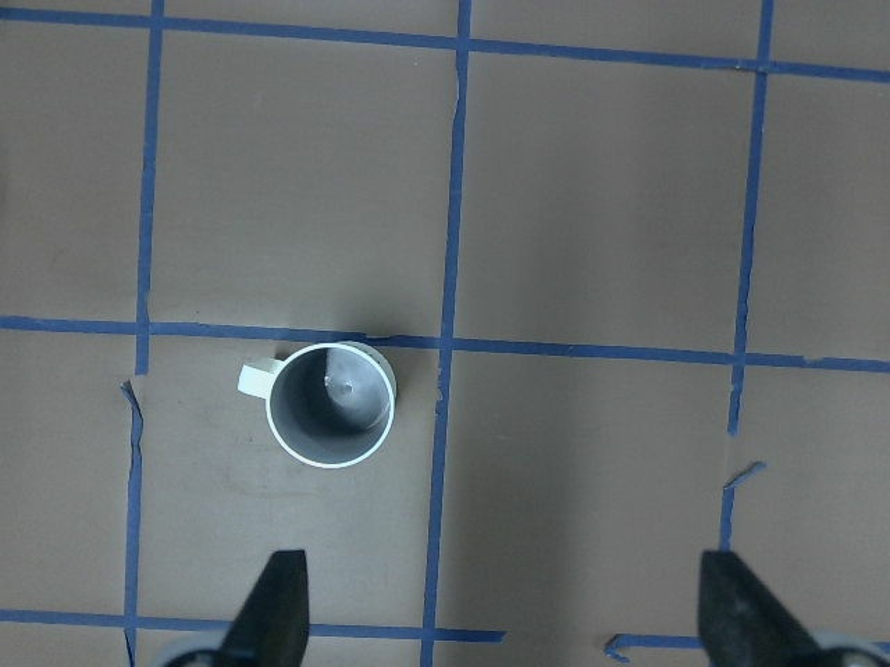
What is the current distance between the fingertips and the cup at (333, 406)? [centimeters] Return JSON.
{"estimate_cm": 37.4}

